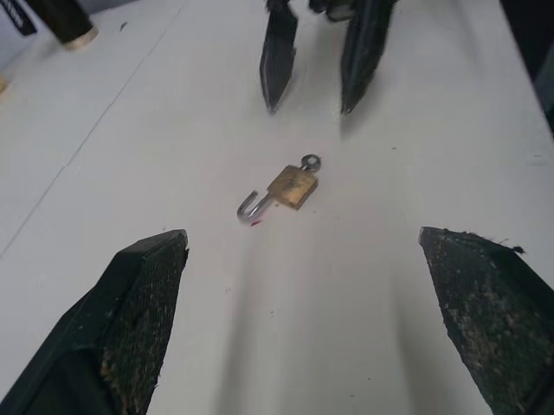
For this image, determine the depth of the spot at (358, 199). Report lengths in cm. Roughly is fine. 20
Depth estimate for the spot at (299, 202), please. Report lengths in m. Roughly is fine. 0.21
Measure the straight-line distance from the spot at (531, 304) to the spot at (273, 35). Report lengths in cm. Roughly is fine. 24
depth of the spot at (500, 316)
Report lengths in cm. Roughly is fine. 7
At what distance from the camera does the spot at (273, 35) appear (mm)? 242
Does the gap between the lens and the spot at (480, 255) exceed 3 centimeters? Yes.
